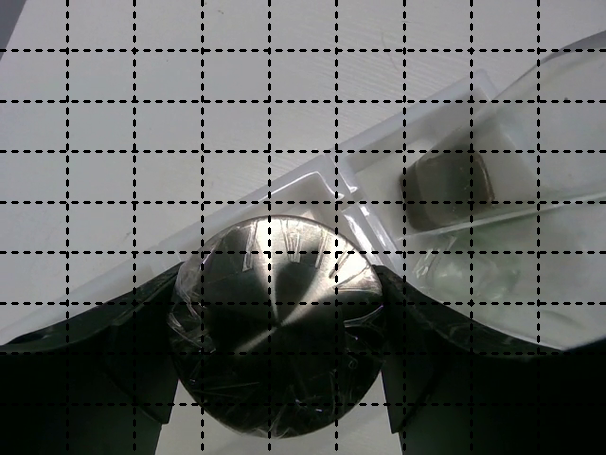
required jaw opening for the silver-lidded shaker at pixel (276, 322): 64 millimeters
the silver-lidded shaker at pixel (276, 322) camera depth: 104 millimeters
